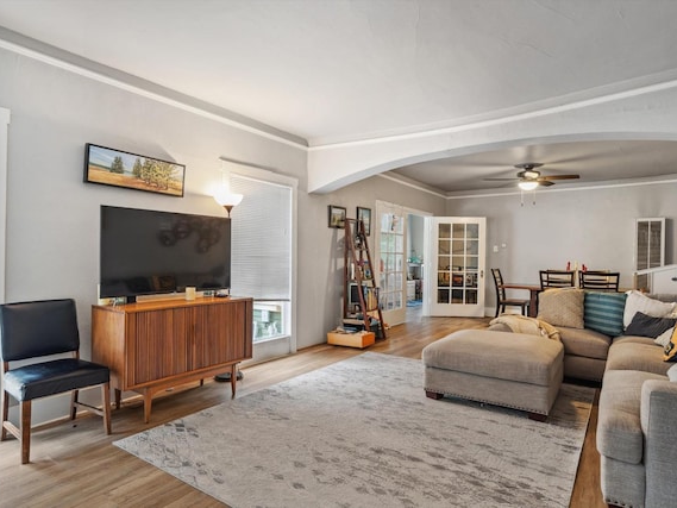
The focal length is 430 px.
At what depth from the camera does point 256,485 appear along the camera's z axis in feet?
7.44

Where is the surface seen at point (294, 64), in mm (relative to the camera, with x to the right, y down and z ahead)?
(-330, -1421, 3214)

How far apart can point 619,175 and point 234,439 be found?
7327mm

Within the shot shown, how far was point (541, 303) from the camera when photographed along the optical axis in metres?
4.60

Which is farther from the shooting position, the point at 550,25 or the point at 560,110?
the point at 560,110

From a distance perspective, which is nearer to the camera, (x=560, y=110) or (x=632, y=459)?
(x=632, y=459)

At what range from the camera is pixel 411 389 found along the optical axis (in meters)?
3.85

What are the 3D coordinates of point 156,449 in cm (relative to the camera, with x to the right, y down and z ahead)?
(-114, 122, 269)

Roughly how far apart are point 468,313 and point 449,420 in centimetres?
545

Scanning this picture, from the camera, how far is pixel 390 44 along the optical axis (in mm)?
2852

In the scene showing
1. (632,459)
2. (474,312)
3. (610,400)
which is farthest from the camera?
(474,312)

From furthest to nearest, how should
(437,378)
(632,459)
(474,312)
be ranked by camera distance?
(474,312), (437,378), (632,459)

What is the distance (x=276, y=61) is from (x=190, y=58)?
63 centimetres

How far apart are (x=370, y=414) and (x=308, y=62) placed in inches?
106

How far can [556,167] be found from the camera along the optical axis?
6.55 m

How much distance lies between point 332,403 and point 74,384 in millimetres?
1829

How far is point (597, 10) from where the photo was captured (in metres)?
2.38

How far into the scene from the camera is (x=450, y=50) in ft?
9.51

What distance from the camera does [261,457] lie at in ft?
8.46

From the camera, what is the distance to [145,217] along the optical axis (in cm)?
344

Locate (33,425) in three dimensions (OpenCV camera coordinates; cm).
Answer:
(-212, 119, 301)

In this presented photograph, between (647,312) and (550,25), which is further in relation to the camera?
(647,312)

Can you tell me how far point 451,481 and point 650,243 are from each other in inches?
268
